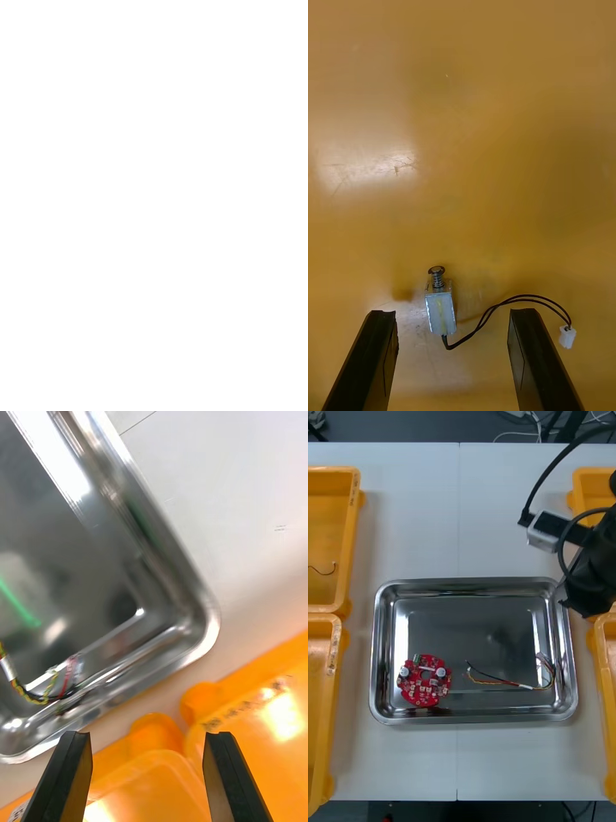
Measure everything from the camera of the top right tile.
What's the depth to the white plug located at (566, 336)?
That's 11.1 cm.
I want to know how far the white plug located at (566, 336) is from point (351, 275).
Best guess: 10.0 cm.
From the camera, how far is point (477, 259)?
10.9 cm, roughly.
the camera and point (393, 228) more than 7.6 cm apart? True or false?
True.
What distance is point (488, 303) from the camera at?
Its depth is about 11.4 cm.
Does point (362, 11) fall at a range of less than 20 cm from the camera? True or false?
True.
